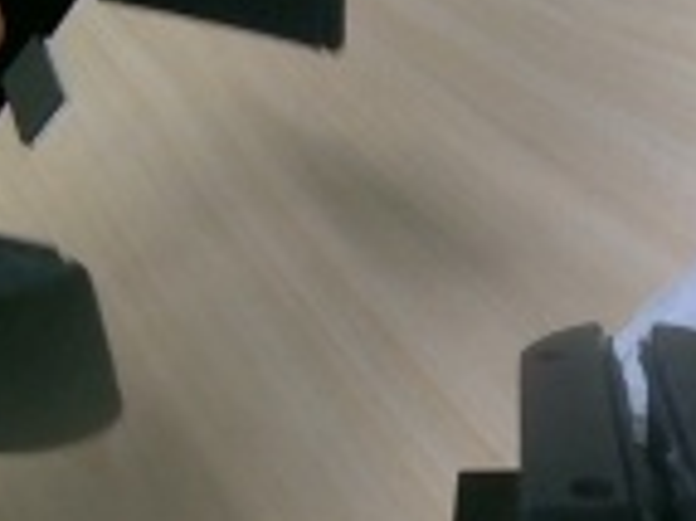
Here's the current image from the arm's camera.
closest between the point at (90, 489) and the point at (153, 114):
the point at (90, 489)
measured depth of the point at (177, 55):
314 millimeters
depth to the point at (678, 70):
182 millimeters
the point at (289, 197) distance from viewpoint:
250 millimeters
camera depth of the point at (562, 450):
79 millimeters
